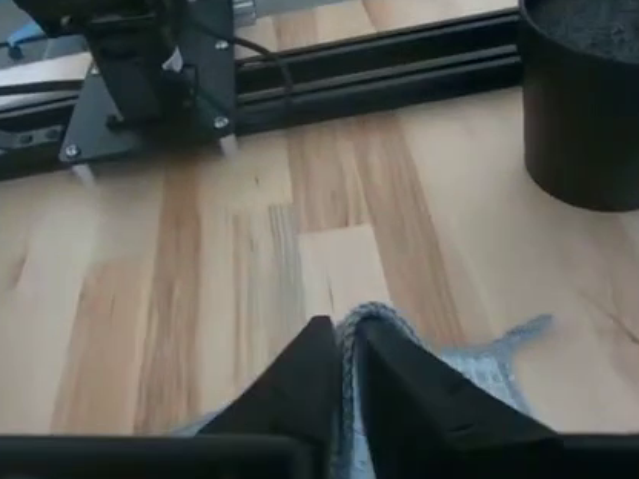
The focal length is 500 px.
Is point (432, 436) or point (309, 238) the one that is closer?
point (432, 436)

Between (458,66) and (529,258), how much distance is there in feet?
0.55

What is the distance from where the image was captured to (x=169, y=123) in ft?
1.11

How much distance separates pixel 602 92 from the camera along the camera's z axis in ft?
0.73

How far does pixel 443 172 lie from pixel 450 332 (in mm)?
115

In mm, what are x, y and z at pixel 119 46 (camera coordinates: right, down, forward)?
(-124, -119, 303)

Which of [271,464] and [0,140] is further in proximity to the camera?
[0,140]

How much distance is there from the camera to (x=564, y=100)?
0.24 m

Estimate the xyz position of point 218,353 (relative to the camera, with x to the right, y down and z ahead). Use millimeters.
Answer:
(-51, 58, 250)

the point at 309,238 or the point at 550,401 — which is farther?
the point at 309,238

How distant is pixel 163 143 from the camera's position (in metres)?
0.33

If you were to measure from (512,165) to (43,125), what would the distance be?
0.35 metres

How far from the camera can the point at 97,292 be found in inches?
11.25

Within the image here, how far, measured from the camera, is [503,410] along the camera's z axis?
0.07 meters

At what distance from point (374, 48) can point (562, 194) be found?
18.6 cm

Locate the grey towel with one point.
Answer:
(478, 370)

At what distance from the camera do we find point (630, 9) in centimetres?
24.7

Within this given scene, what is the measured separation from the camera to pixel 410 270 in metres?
0.27
